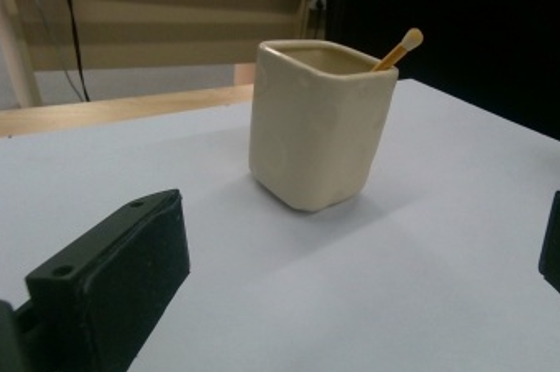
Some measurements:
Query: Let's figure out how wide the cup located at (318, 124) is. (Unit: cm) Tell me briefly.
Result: A gripper closing on the cup located at (318, 124) needs an opening of about 9.8cm.
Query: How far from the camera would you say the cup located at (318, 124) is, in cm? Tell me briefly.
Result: Relative to the camera, the cup located at (318, 124) sits at a depth of 22.8cm.
